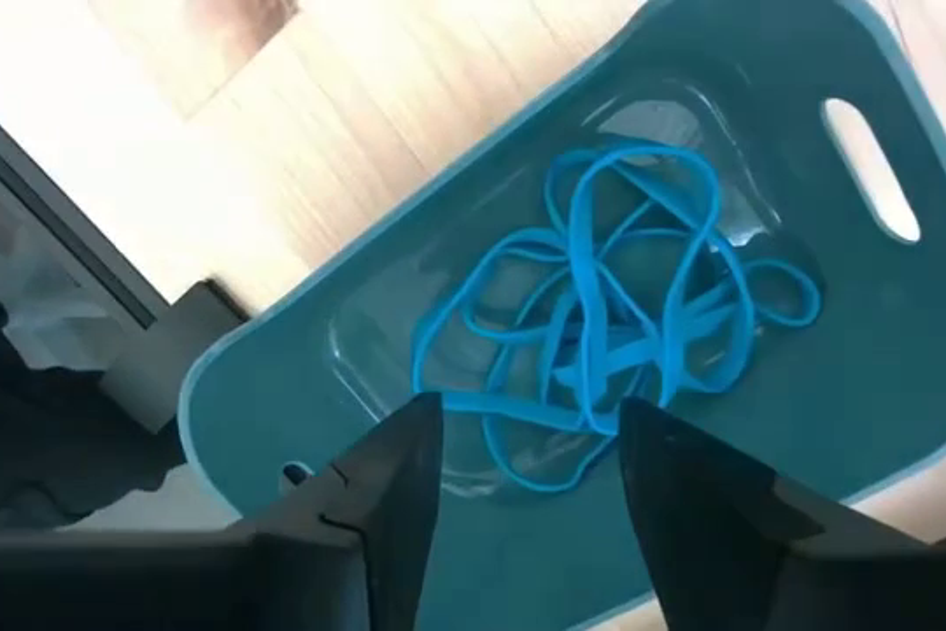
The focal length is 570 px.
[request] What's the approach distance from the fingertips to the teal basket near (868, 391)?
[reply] 0.017 meters
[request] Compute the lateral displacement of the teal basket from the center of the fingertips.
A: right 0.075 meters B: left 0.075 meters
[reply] A: right 0.075 meters
